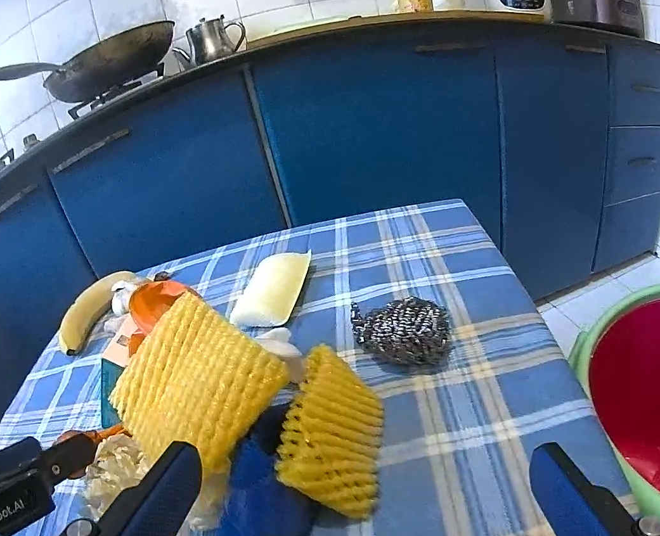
Quick one: depth of the spot at (401, 466)?
[A] 300mm
[B] 182mm
[C] 495mm
[B]
Farther one, the spot at (245, 89) or the spot at (397, 385)?
[A] the spot at (397, 385)
[B] the spot at (245, 89)
[B]
Between the spot at (122, 144) and the spot at (401, 466), how far is it?
[A] 1673mm
[B] 625mm
[C] 1023mm
[D] 2738mm
[B]
